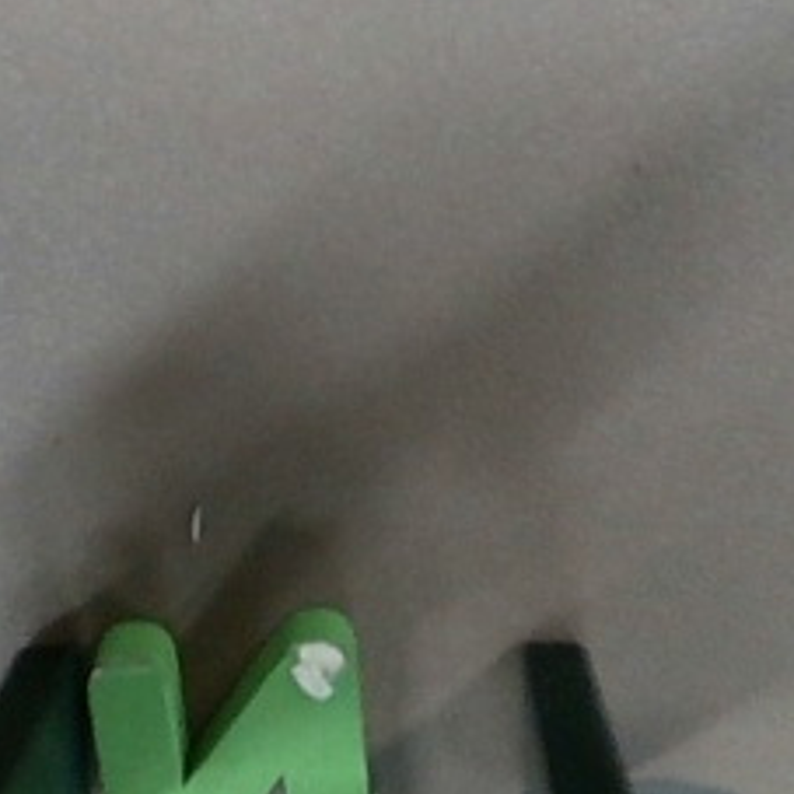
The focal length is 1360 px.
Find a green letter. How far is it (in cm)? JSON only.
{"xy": [292, 725], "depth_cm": 14.6}
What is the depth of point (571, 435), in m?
0.148
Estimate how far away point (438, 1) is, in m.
0.138
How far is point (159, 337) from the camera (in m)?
0.146
